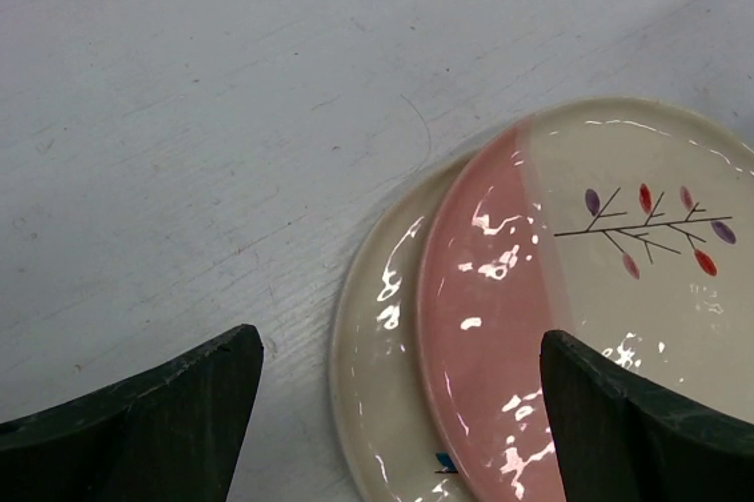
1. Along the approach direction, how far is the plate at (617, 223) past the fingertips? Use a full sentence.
In the pointing direction, the distance still to close between the jaws and the plate at (617, 223) is 3.6 inches.
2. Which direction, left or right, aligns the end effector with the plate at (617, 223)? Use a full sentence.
Relative to the end effector, the plate at (617, 223) falls on the right.
